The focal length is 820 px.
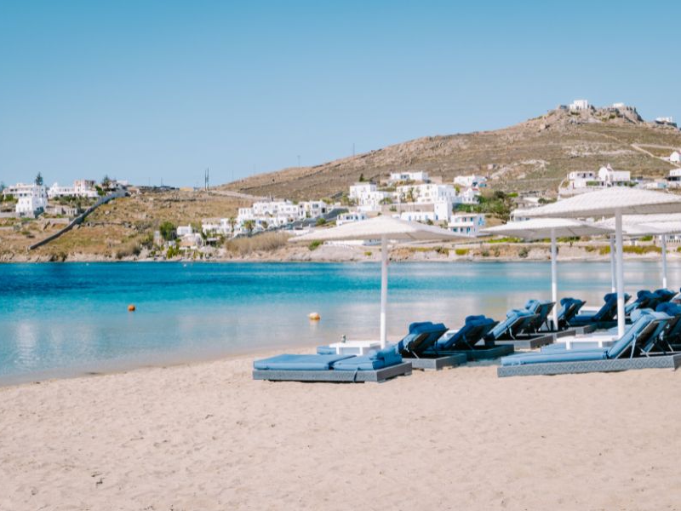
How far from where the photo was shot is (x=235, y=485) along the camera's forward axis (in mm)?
6043

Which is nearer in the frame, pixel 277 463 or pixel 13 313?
pixel 277 463

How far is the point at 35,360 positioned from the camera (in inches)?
663

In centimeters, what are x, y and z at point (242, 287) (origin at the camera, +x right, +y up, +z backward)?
(-620, -201, -5200)

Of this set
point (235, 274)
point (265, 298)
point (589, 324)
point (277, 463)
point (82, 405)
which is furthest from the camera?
point (235, 274)

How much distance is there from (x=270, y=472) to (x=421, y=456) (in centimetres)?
121

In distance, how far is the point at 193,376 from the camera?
481 inches

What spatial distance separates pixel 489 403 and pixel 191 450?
126 inches

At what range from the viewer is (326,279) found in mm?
60499

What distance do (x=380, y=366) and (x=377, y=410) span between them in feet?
5.82

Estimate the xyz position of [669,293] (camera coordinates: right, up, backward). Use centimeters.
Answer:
(658, -76, -1650)

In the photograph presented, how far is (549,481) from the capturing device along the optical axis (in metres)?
5.74

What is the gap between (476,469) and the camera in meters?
6.11

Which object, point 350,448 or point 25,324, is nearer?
point 350,448

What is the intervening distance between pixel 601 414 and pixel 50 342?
53.2 feet

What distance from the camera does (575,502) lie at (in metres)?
5.29

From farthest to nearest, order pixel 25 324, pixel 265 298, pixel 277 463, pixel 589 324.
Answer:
pixel 265 298
pixel 25 324
pixel 589 324
pixel 277 463

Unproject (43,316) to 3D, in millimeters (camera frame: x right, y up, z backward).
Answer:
(-11085, -2275, -30807)

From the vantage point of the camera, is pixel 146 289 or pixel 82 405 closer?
pixel 82 405

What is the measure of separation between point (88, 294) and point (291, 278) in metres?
19.5

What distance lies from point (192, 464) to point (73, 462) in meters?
1.04

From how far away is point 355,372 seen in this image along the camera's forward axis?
403 inches

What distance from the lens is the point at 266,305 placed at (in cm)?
3400
